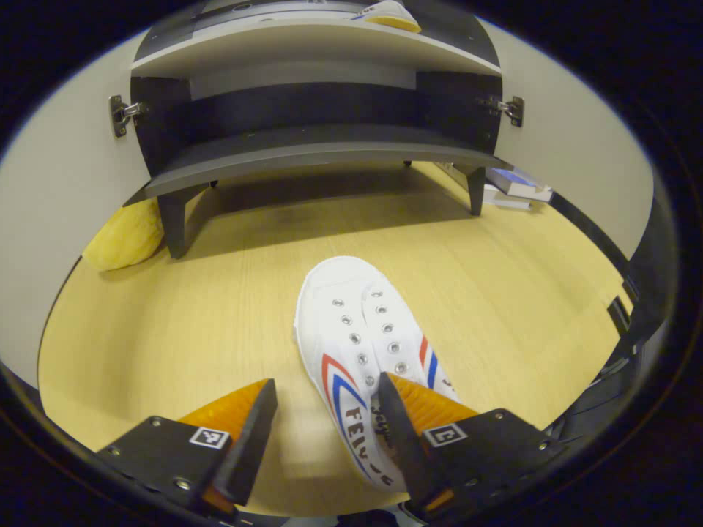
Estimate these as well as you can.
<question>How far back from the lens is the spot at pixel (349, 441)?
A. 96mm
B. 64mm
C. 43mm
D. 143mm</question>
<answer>A. 96mm</answer>
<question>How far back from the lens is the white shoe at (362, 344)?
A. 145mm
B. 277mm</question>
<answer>A. 145mm</answer>
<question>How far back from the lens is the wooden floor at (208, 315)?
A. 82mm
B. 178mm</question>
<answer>B. 178mm</answer>
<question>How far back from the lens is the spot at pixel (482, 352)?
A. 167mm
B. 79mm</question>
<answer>A. 167mm</answer>
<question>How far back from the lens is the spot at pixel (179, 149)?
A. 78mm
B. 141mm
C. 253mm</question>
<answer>C. 253mm</answer>
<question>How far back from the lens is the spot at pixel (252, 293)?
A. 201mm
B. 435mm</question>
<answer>A. 201mm</answer>
